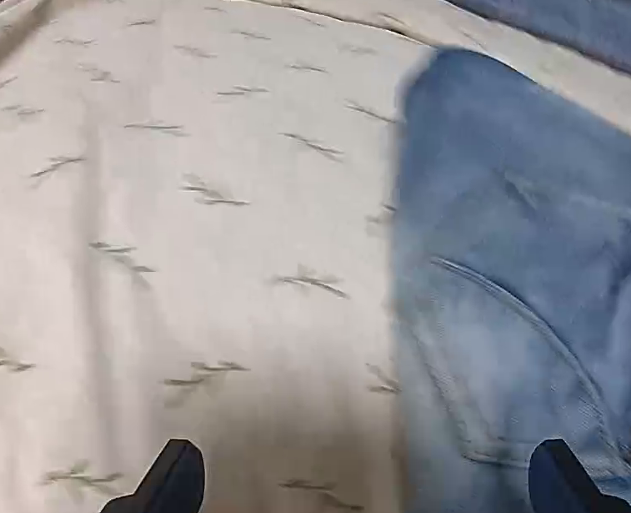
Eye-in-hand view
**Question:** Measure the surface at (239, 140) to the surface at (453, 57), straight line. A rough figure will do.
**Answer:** 10 centimetres

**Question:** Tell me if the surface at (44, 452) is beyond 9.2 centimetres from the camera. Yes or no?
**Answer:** Yes

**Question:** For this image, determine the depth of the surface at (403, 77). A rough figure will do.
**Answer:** 30 centimetres

